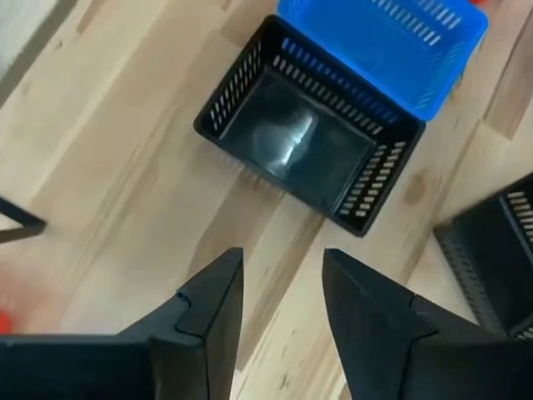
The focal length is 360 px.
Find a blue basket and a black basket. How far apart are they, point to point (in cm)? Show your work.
Blue basket: at (403, 40), depth ≈ 35.5 cm
Black basket: at (294, 116), depth ≈ 33.4 cm
Difference in the image plane ≈ 13.7 cm
Depth difference = 35.5 − 33.4 = 2.1 cm
Straight-line distance = √(difference in the image plane² + depth difference²) = √(13.7² + 2.1²) = 13.9 cm
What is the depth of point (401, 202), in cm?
34.5
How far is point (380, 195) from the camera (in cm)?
28.3
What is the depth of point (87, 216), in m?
0.30
